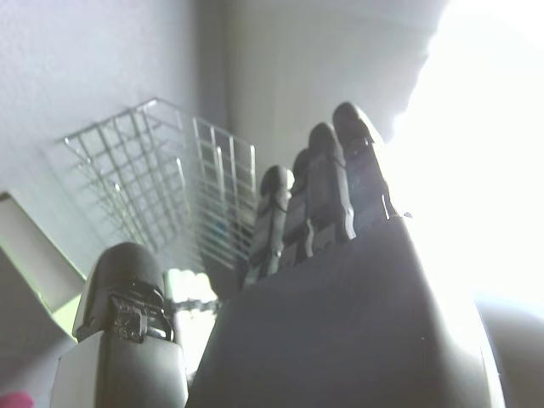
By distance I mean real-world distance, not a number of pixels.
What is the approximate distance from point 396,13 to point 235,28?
0.201m

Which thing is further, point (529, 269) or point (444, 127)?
point (529, 269)

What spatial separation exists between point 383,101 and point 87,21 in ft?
1.051

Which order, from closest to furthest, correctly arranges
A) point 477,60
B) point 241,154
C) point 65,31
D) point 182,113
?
point 65,31, point 477,60, point 182,113, point 241,154

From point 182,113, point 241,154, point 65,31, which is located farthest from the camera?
point 241,154

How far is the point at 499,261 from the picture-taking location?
453 mm

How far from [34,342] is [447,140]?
1.933 ft

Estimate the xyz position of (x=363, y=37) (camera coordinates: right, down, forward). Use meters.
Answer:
(0.088, -0.201, 0.318)

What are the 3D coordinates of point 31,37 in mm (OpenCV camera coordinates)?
(-203, -138, 210)

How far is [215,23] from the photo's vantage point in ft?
1.141

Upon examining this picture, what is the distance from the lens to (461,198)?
399 millimetres

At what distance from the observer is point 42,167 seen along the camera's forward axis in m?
0.262

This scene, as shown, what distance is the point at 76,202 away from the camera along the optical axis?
307 millimetres

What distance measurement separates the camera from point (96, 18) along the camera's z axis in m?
0.241

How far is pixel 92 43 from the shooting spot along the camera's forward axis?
248 mm

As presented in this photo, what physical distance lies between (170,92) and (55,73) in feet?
0.401

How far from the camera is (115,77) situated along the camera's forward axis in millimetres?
279

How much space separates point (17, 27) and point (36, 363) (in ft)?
1.318

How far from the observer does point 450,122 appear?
337 millimetres

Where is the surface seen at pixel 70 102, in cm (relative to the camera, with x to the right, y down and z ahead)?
(-20.5, -10.3, 25.5)

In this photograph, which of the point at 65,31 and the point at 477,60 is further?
the point at 477,60

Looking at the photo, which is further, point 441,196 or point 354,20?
point 441,196

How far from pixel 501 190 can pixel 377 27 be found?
0.269 metres
